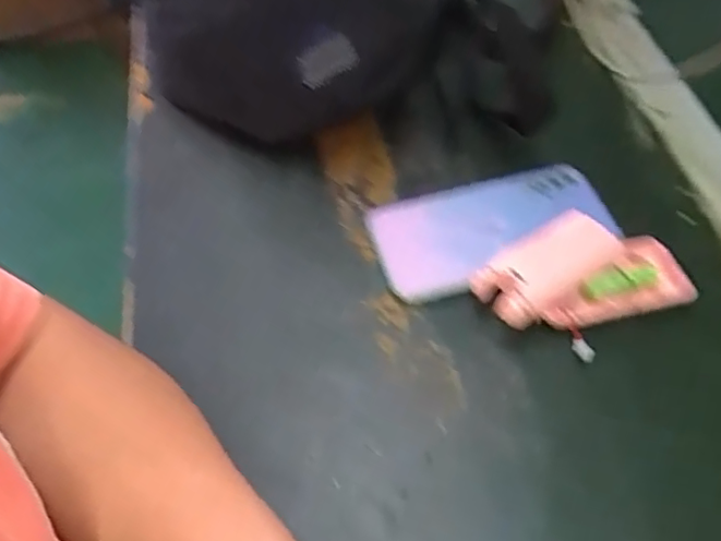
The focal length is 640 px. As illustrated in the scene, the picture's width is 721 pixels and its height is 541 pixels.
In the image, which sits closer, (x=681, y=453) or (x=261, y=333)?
(x=681, y=453)

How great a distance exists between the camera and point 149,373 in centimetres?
33.5

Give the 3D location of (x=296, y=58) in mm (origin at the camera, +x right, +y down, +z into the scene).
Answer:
(-50, -166, 502)

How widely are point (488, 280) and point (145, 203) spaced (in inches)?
10.01

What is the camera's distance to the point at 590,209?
0.426m

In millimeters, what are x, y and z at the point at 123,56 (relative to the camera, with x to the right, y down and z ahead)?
(-577, -523, 1580)

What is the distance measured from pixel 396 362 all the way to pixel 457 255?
0.090 metres

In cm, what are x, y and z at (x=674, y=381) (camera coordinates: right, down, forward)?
(17.7, 6.2, 35.4)

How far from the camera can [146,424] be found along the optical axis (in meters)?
0.304

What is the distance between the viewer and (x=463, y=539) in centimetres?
32.0

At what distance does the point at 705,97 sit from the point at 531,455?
15.09 inches

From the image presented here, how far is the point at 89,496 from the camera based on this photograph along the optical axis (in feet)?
0.936

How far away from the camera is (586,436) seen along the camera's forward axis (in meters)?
0.346

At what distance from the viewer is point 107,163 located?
169.4 centimetres

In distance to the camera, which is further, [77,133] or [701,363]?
[77,133]

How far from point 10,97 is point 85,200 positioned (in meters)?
0.302

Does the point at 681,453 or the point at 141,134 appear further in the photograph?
the point at 141,134

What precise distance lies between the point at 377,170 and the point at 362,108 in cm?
4.8

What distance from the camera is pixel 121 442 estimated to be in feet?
0.964

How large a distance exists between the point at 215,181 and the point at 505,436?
280mm

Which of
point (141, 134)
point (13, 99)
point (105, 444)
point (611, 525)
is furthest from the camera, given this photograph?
point (13, 99)

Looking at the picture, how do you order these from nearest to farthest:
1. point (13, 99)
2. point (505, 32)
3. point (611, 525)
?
point (611, 525) < point (505, 32) < point (13, 99)

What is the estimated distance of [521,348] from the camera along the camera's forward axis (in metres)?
0.370
